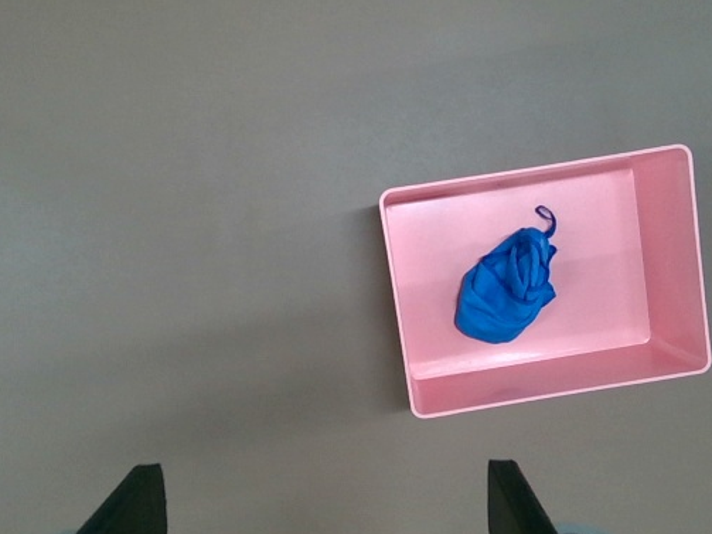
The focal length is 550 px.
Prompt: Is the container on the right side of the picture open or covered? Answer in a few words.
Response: Open, with no lid

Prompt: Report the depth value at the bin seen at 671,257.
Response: Around 23.7 in.

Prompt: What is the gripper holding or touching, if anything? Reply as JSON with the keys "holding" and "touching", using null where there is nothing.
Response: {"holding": null, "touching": null}

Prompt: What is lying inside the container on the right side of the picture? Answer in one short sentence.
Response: It is a bunched-up piece of blue fabric with a small loop at one end.

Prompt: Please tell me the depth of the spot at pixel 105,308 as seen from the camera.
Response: Around 26.1 in.

